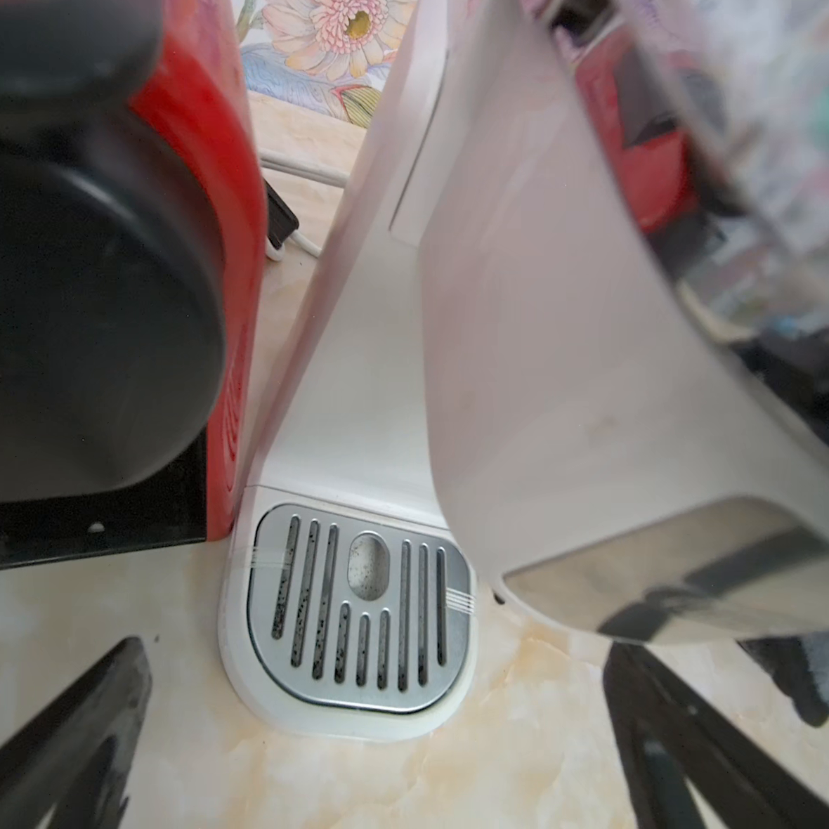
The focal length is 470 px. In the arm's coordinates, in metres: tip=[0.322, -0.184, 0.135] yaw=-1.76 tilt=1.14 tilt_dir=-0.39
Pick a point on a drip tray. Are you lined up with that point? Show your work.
Drip tray: pixel (360, 605)
Spot straight below the gripper: (267, 712)
Gap right in the image ≈ 0.033 m
Gap up in the image ≈ 0.037 m
Image right, in the arm's axes = (cos(yaw), sin(yaw)) = (cos(-1.76), sin(-1.76)) = (-0.188, -0.982)
Image up, in the arm's axes = (-sin(yaw), cos(yaw)) = (0.982, -0.188)
Move = gap right × image right + gap up × image up = 0.033 × (-0.188, -0.982) + 0.037 × (0.982, -0.188) = (0.030, -0.039) m
Goal = tip + move = (0.322, -0.184) + (0.030, -0.039) = (0.352, -0.223) m
Distance to move = √(0.030² + (-0.039)²) = 0.049 m
Lined up (within 0.02 m)? 0.049 ≥ 0.02, so no
